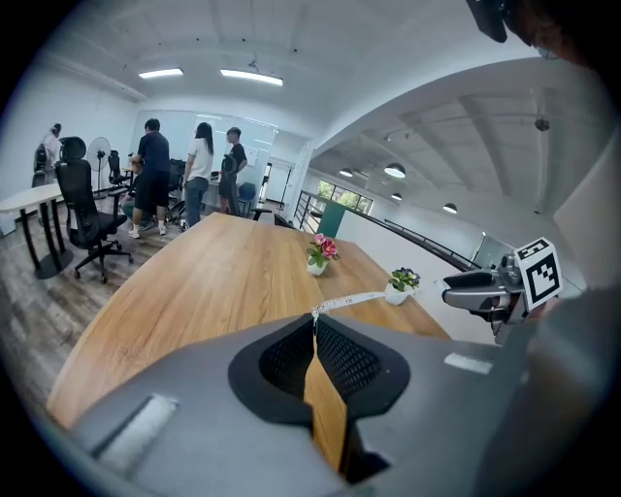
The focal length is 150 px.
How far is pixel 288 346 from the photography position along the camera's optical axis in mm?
76

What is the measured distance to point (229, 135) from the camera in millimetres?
1869

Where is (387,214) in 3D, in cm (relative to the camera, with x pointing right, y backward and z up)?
(345.8, -633.6, 142.1)

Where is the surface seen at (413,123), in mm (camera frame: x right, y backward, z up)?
(2282, -2364, 2750)

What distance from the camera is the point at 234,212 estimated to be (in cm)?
106.7

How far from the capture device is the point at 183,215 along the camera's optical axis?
7.094ft

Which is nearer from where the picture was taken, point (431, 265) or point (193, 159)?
point (431, 265)

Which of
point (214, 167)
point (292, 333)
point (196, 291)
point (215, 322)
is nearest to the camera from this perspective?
point (292, 333)

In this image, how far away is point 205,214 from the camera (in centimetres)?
282.6

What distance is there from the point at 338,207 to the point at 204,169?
5.551ft

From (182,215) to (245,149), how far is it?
2080 millimetres

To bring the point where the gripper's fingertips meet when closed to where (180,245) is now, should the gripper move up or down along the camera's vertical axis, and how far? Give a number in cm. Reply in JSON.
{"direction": "up", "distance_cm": 5.1}

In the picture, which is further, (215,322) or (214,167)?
(214,167)

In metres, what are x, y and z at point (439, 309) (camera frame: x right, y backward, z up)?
(0.505, -0.454, -0.261)

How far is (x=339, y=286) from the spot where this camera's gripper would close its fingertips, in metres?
0.42

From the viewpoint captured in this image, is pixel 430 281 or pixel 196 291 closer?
pixel 196 291

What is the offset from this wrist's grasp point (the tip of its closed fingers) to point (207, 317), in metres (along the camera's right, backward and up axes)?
(-0.224, -0.131, -0.096)

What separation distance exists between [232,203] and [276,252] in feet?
2.42

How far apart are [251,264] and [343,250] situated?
56.0 centimetres

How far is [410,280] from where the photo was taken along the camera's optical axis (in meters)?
0.45

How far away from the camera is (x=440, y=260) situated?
49.8 centimetres

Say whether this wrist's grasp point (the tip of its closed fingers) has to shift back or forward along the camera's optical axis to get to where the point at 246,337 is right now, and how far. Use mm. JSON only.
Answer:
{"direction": "back", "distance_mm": 38}

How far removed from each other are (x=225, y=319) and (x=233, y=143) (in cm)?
273.7

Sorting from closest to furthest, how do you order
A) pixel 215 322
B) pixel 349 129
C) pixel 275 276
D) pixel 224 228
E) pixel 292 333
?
pixel 292 333 < pixel 215 322 < pixel 275 276 < pixel 224 228 < pixel 349 129

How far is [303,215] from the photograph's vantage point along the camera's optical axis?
3.35 m

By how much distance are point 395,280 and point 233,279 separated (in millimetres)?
530

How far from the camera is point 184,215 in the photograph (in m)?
2.17
